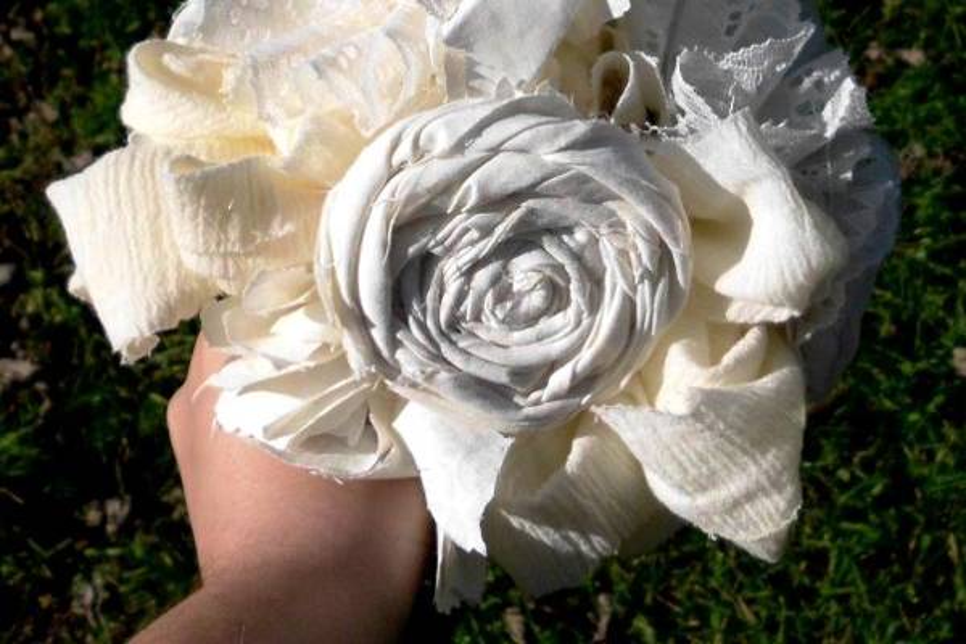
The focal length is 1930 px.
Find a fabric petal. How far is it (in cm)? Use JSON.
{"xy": [725, 440], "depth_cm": 49.4}
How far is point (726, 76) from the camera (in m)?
0.507
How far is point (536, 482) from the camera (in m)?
0.519
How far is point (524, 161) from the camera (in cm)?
46.9
